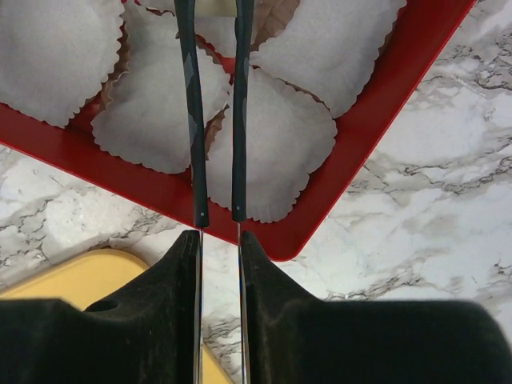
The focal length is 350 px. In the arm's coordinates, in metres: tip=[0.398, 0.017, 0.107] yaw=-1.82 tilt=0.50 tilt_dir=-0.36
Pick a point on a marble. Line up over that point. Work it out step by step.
Marble: pixel (445, 227)
Going straight down, the gripper lands at: (218, 176)
Gap right in the image ≈ 0.173 m
Gap up in the image ≈ -0.051 m
Image right, in the arm's axes = (cos(yaw), sin(yaw)) = (cos(-1.82), sin(-1.82)) = (-0.247, -0.969)
Image up, in the arm's axes = (-sin(yaw), cos(yaw)) = (0.969, -0.247)
Move = gap right × image right + gap up × image up = 0.173 × (-0.247, -0.969) + (-0.051) × (0.969, -0.247) = (-0.092, -0.155) m
Target = tip + move = (0.398, 0.017) + (-0.092, -0.155) = (0.306, -0.138) m
Length of the move = √((-0.092)² + (-0.155)²) = 0.180 m
Already lined up (within 0.02 m)? 0.180 ≥ 0.02, so no
